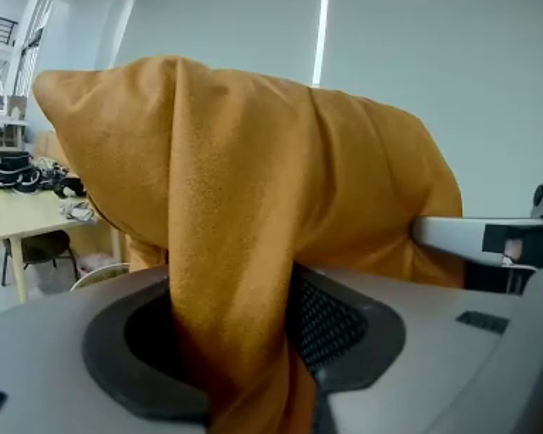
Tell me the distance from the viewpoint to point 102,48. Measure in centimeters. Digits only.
100.2

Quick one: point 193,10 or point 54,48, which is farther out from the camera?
point 54,48

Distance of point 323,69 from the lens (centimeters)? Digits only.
88.3

